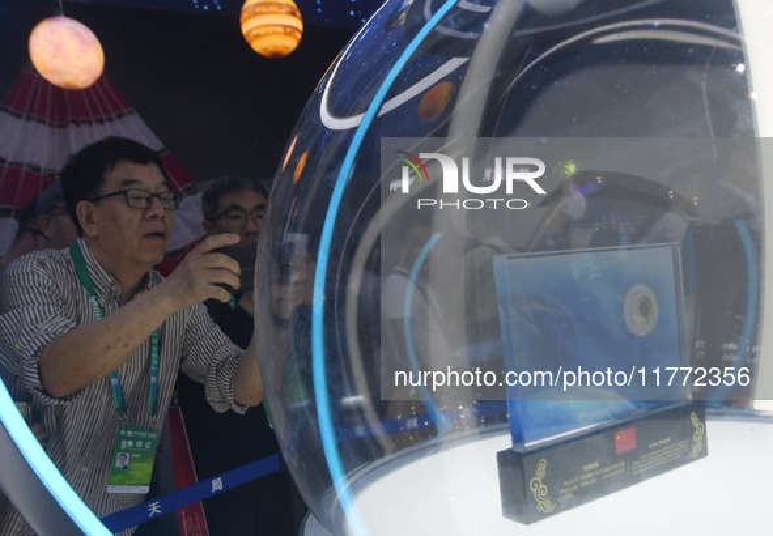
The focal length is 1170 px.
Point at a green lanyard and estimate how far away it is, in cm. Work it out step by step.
Pixel: (115, 374)
Opposite edges: (73, 243), (154, 420)
Size in the image = √((154 − 73)² + (420 − 243)²) = 195 px
Physical size ≈ 37.0 cm
Distance from the camera = focal length × physical size / size in the image = 1170 × 37.0 / 195 = 222.0 cm
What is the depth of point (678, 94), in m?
1.49
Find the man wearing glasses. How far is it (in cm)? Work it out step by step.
Pixel: (234, 429)
Opposite edges: (226, 175), (242, 534)
Size in the image = √((242 − 226)² + (534 − 175)²) = 359 px
Physical size ≈ 83.0 cm
Distance from the camera = focal length × physical size / size in the image = 1170 × 83.0 / 359 = 270.5 cm
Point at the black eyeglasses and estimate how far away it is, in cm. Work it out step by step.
Pixel: (144, 198)
Opposite edges: (89, 199), (179, 200)
Size in the image = √((179 − 89)² + (200 − 199)²) = 90 px
Physical size ≈ 18.0 cm
Distance from the camera = focal length × physical size / size in the image = 1170 × 18.0 / 90 = 234.0 cm
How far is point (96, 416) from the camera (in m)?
2.22
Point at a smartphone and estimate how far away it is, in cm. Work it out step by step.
Pixel: (243, 262)
Opposite edges: (237, 245), (249, 290)
Size in the image = √((249 − 237)² + (290 − 245)²) = 47 px
Physical size ≈ 7.9 cm
Distance from the camera = focal length × physical size / size in the image = 1170 × 7.9 / 47 = 196.7 cm
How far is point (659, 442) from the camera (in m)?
1.50
